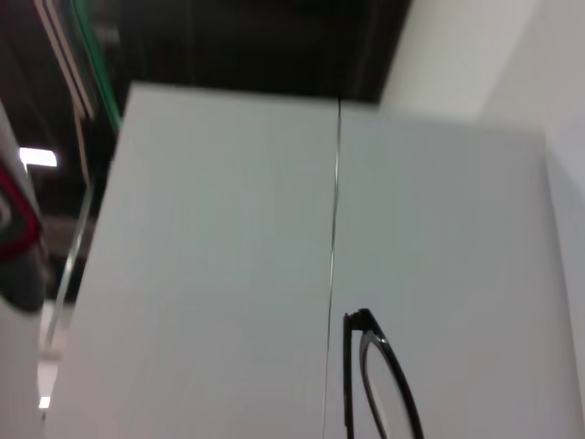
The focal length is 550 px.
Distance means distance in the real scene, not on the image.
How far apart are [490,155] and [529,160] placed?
0.071 meters

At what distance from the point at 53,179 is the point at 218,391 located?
4.359 m

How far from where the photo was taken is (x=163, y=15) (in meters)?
3.577

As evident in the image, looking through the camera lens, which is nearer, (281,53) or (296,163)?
(296,163)

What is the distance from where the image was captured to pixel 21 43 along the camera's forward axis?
3.688 metres

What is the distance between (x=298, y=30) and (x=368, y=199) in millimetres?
2856

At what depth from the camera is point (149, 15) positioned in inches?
141.37

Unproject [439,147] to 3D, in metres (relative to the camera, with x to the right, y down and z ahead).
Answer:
(0.254, -0.133, 1.006)

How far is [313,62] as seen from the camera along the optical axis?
3.750 m

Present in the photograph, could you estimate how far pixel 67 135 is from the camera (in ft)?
14.336

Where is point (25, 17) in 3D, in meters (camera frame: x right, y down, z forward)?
(-1.721, -1.278, 3.510)

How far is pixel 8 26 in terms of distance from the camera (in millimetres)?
3580

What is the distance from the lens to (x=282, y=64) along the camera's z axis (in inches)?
149.55

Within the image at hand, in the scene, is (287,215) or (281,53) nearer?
(287,215)

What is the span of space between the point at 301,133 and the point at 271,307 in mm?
329

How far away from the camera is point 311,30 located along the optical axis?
11.611 feet
